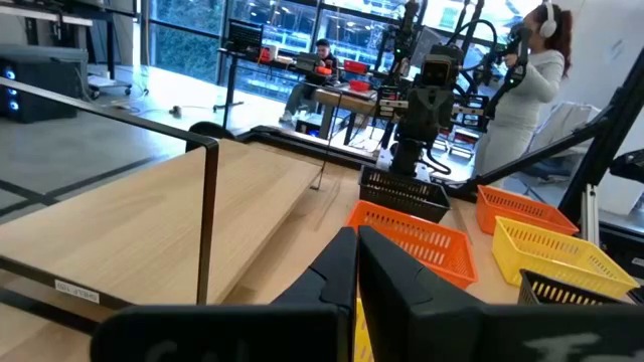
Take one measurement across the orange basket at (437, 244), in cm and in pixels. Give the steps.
Actual size ≈ 16.3 cm
Opposite edges: (355, 203), (475, 267)
Size in pixels = √((475 − 355)² + (267 − 203)²) = 136 px
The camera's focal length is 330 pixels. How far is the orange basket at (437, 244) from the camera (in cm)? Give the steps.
Distance = focal length × actual size ÷ size in pixels = 330 × 16.3 ÷ 136 = 39.6 cm
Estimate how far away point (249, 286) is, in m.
0.33
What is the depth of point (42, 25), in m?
3.16
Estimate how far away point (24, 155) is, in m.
2.22
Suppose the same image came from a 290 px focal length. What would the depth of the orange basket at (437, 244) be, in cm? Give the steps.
Distance = focal length × actual size ÷ size in pixels = 290 × 16.3 ÷ 136 = 34.8 cm
